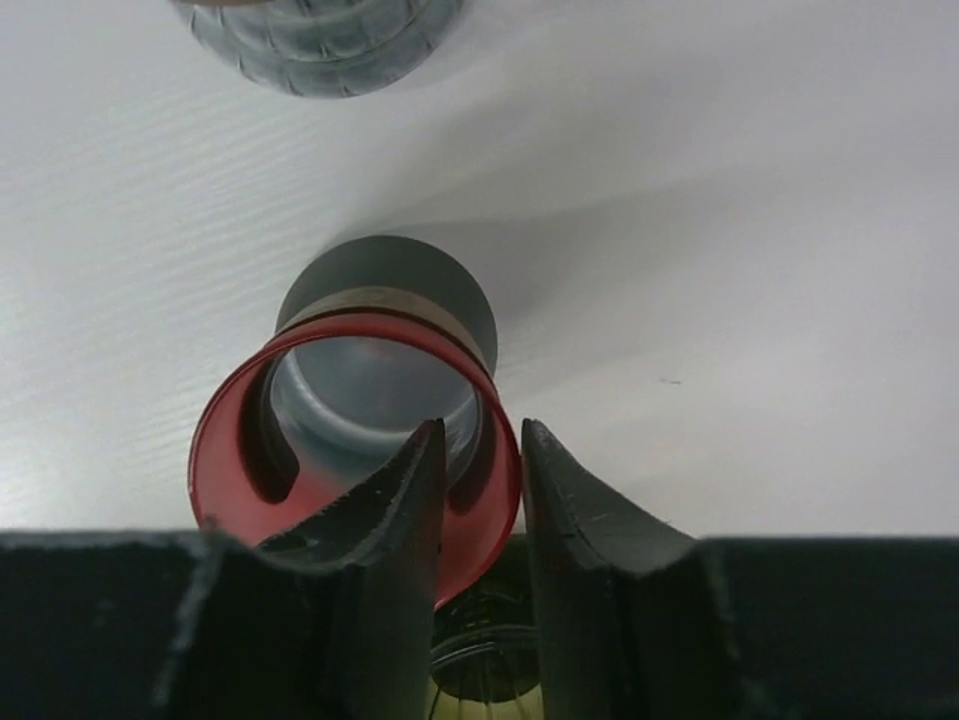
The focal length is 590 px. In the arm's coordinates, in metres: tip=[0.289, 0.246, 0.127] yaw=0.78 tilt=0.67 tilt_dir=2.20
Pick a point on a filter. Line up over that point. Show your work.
Filter: pixel (364, 348)
Where the gripper would land: (455, 346)
Offset right in the picture ≈ -0.037 m
Offset up in the picture ≈ 0.002 m
Picture right, in the arm's axes = (cos(yaw), sin(yaw)) = (cos(0.78), sin(0.78)) = (0.711, 0.703)
Picture up, in the arm's axes = (-sin(yaw), cos(yaw)) = (-0.703, 0.711)
Move = offset right × picture right + offset up × picture up = -0.037 × (0.711, 0.703) + 0.002 × (-0.703, 0.711) = (-0.028, -0.025) m
Target = tip + move = (0.289, 0.246) + (-0.028, -0.025) = (0.261, 0.221) m
Length of the move = √((-0.028)² + (-0.025)²) = 0.038 m
Lined up before the move (within 0.02 m)? 0.038 ≥ 0.02, so no
